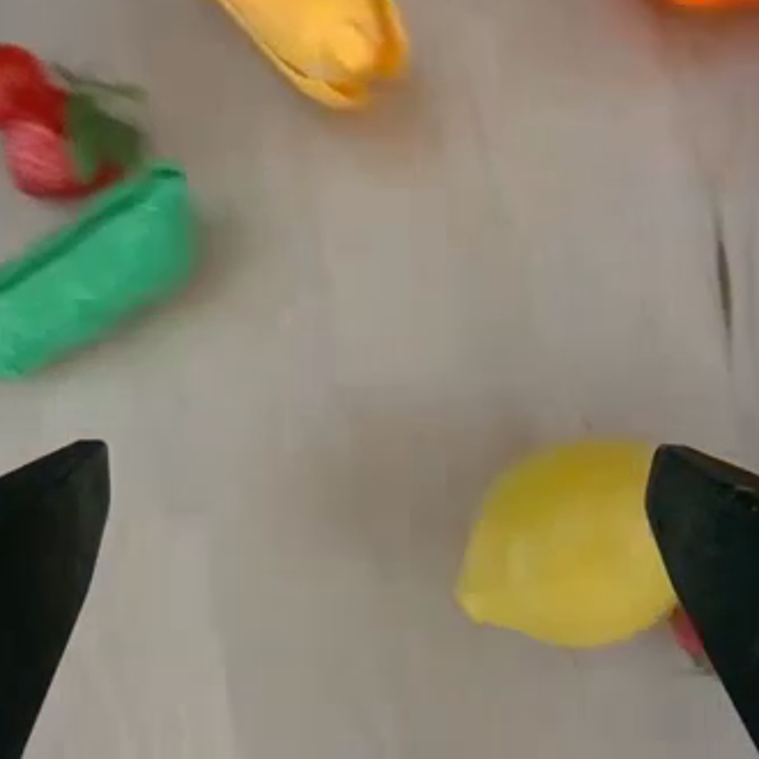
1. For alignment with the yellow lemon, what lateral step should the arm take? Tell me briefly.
4.2 centimeters right, approximately.
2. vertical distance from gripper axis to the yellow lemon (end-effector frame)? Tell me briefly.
Should be 3.1 centimeters down.
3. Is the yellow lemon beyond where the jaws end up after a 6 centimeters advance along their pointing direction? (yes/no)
no
